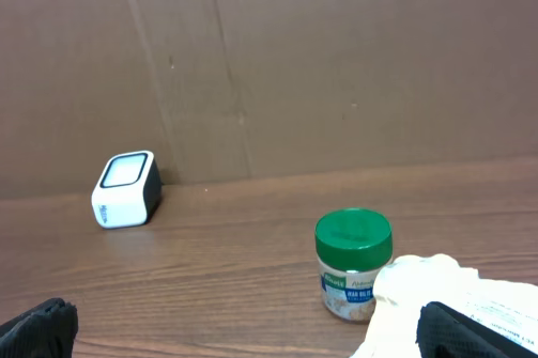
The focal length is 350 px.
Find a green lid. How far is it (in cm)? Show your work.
Pixel: (353, 229)
Edges: (316, 239), (390, 239)
Size in pixels = 390 - 316 = 74 px
Actual size ~ 6.1 cm
Distance = focal length * actual size / size in pixels = 350 * 6.1 / 74 = 28.9 cm
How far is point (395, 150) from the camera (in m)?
0.588
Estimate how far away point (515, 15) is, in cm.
47.2
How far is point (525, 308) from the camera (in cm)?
22.5
